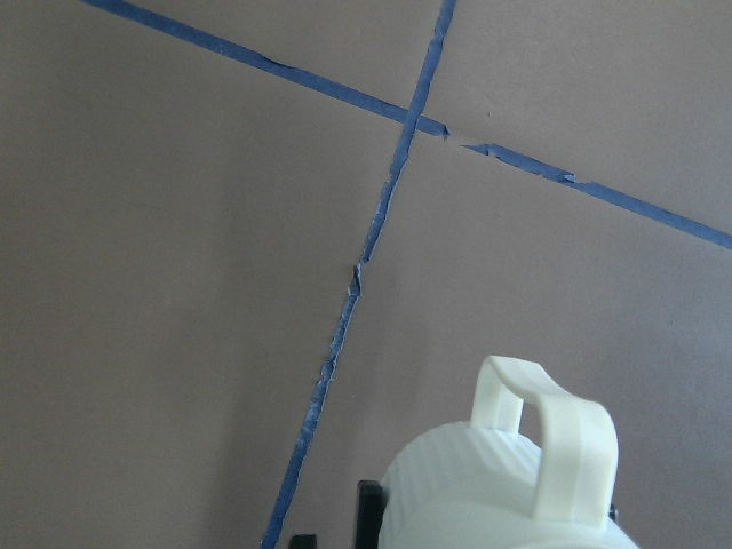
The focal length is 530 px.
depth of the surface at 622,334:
39 cm
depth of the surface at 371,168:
36 cm
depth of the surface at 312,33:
36 cm
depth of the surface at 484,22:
37 cm
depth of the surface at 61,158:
33 cm
